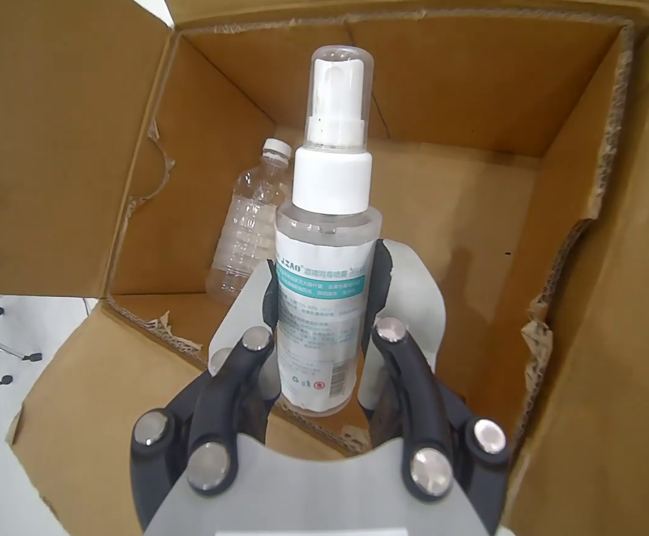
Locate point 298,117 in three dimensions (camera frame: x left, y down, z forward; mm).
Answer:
(31, -162, 314)

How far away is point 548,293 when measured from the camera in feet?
0.448

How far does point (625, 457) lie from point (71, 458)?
0.924 ft

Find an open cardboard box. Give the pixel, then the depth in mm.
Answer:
(56, 137), 183 mm

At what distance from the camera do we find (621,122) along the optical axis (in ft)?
0.369

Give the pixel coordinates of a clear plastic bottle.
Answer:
(248, 217)

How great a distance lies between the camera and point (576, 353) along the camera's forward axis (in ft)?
0.363

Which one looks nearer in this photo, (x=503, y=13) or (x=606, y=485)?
(x=606, y=485)

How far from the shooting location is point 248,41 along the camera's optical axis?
209 millimetres

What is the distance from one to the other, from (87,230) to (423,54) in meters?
0.262

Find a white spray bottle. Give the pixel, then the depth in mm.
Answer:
(328, 249), 100 mm

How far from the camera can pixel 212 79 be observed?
0.258 metres

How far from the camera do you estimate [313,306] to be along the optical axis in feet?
0.360

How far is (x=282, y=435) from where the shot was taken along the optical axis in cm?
15.4

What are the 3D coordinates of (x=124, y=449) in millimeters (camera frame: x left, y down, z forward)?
(122, 110, 172)

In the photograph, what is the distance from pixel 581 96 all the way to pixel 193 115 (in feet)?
0.937

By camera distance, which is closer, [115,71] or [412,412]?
[412,412]

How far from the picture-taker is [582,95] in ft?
0.507

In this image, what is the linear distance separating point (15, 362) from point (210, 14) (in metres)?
2.498

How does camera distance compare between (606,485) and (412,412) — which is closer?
(412,412)
